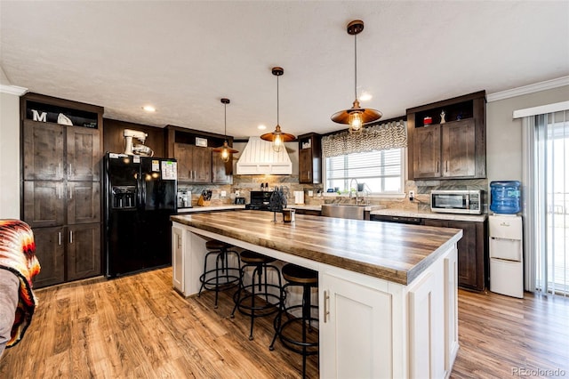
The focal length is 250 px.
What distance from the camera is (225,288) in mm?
3041

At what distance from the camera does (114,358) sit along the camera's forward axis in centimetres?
186

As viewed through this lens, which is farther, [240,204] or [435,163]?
[240,204]

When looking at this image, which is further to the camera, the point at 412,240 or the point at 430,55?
the point at 430,55

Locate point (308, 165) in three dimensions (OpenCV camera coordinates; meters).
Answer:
(0.52, -0.52, 5.27)

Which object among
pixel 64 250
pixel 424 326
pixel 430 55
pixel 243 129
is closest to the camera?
pixel 424 326

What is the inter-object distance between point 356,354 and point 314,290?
0.97m

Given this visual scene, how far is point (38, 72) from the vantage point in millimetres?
2527

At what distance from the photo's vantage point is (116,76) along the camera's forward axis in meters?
2.62

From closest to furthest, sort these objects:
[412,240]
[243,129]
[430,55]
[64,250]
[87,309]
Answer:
[412,240]
[430,55]
[87,309]
[64,250]
[243,129]

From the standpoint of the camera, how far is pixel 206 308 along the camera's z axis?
8.62 ft

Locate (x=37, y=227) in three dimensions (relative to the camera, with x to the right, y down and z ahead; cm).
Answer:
(-310, 47, 313)

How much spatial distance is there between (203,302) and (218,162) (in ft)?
10.5

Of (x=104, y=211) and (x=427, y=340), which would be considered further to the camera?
(x=104, y=211)

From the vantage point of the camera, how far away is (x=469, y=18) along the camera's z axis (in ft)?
5.72

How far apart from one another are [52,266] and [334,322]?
3.81m

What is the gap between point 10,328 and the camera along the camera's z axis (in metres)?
0.96

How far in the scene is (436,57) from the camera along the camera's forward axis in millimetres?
2254

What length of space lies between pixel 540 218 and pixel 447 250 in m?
2.34

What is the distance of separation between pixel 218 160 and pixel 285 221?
3.42m

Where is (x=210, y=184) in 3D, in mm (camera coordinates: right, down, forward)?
(-1602, -105, 5371)

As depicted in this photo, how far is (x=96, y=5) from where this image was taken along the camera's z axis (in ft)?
5.32

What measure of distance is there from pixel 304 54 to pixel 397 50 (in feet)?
2.62
